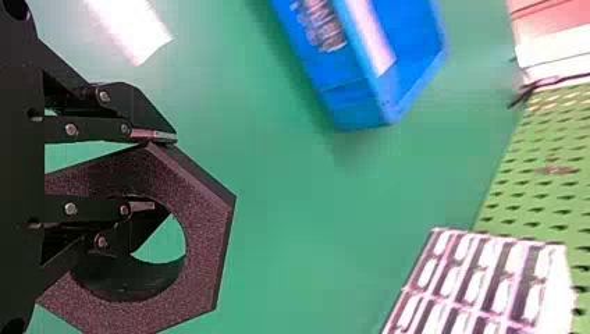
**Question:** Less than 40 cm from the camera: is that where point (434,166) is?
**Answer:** No

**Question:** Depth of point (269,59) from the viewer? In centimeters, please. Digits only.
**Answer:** 40.4

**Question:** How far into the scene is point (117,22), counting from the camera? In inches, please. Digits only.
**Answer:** 11.5

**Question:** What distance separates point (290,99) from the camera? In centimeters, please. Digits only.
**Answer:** 42.6

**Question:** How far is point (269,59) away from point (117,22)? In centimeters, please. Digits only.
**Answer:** 17.8

